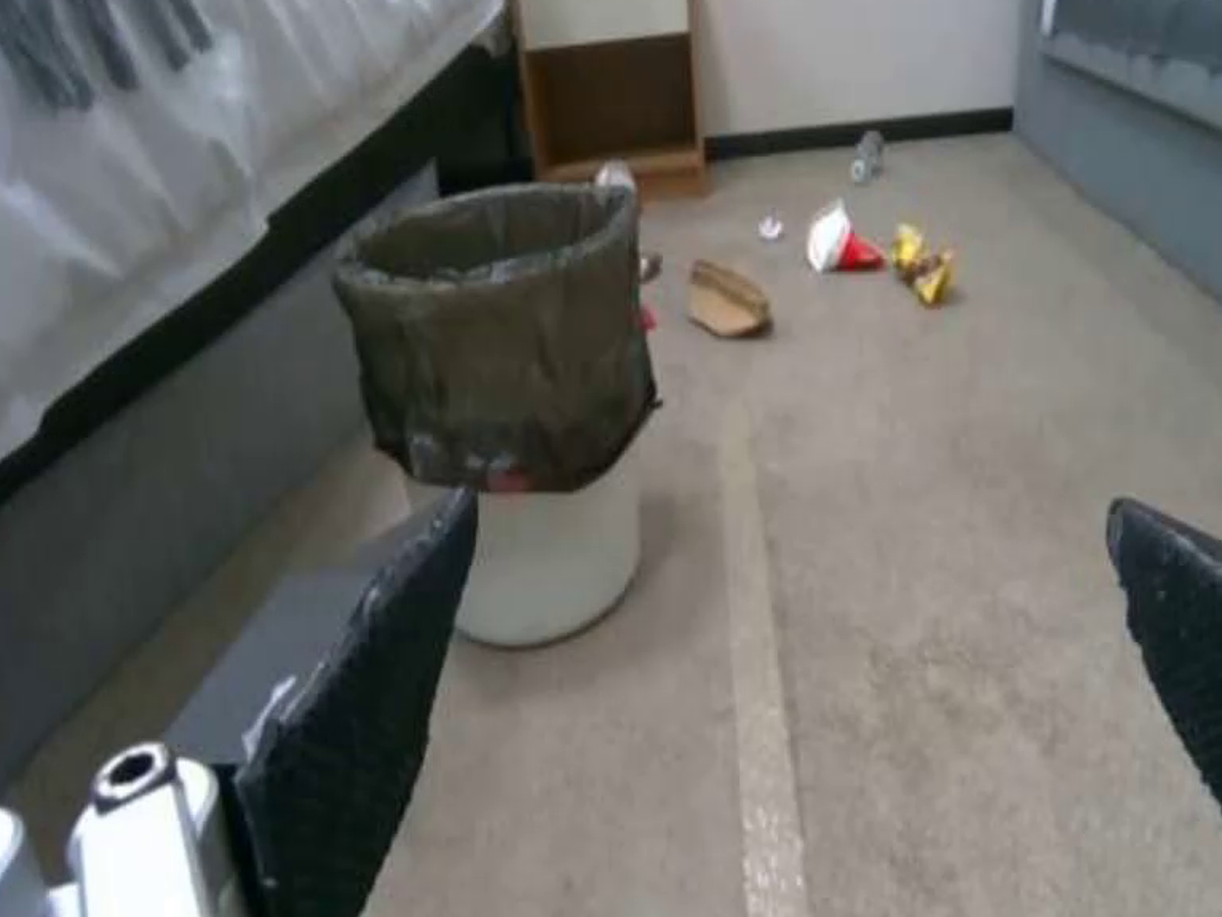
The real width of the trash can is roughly 0.234 m.
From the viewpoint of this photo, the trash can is 0.539 m away.
